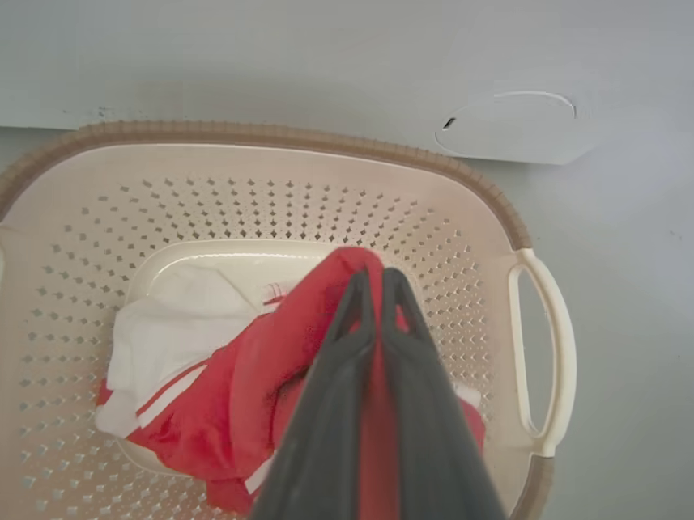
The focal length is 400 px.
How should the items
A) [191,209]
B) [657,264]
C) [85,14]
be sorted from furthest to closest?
[657,264] → [191,209] → [85,14]

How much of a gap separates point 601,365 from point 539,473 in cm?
24.9

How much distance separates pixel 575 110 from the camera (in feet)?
0.992

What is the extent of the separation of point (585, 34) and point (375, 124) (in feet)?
0.540

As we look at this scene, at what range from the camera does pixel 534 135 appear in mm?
345

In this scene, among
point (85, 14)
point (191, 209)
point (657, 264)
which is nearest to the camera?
point (85, 14)

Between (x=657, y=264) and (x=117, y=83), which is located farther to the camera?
(x=657, y=264)

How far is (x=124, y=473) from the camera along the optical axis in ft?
0.902

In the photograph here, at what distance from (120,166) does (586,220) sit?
0.455 meters

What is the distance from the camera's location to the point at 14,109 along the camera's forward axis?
332 millimetres

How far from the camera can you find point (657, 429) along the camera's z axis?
392 millimetres

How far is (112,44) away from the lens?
0.839 feet

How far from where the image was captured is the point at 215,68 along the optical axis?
10.79 inches

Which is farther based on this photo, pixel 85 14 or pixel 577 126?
pixel 577 126

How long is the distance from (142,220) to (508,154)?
325 mm

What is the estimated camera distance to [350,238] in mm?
363

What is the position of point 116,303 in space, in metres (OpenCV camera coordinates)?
(-0.173, 0.033, 0.317)

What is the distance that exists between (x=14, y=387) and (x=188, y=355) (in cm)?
9.6

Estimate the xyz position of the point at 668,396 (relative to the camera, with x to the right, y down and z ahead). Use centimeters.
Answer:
(35.3, 15.2, 40.1)

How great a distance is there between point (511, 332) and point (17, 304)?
0.293 m

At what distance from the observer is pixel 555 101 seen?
292 mm

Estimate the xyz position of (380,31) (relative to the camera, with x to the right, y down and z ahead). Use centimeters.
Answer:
(1.9, -13.6, 23.5)

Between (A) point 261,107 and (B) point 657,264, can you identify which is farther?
(B) point 657,264
